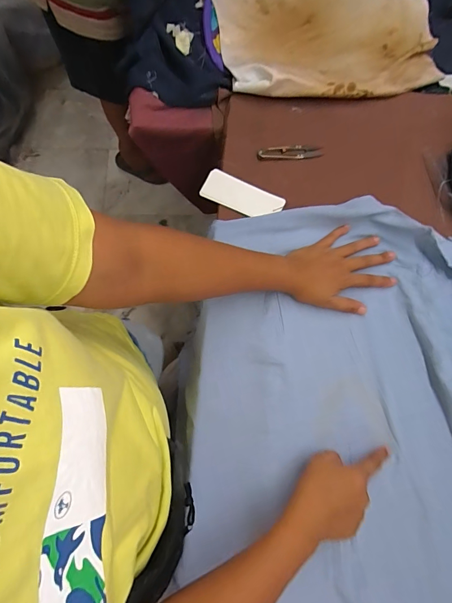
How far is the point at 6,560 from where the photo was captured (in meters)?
0.158

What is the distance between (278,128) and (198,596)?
0.600 meters

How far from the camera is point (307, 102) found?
562 mm

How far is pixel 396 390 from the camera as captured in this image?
1.521 ft

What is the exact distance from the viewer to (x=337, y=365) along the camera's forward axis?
1.540 feet

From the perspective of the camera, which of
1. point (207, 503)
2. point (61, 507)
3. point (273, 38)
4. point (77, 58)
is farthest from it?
point (77, 58)

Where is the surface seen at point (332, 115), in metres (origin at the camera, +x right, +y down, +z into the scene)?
(0.169, -0.295, 0.557)

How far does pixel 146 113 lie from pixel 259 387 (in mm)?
459

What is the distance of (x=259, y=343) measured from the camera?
1.535 feet

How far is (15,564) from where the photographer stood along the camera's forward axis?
0.531 feet

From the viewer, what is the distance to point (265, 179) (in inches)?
22.06

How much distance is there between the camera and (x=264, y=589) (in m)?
0.319

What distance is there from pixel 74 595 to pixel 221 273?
0.283 meters

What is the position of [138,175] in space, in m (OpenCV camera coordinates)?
(-0.389, -0.558, 1.539)

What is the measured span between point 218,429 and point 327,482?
0.458ft

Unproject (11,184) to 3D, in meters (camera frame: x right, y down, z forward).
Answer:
(-0.114, -0.062, 0.181)

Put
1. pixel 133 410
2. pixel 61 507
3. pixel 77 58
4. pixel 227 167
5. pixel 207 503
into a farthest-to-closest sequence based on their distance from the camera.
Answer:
1. pixel 77 58
2. pixel 227 167
3. pixel 207 503
4. pixel 133 410
5. pixel 61 507

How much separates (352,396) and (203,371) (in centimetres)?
19.8

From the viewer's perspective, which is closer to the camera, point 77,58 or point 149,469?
point 149,469

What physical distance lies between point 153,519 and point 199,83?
2.004 ft

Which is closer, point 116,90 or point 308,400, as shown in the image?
point 308,400

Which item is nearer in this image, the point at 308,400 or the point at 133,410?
the point at 133,410

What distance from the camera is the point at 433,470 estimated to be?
0.444 m
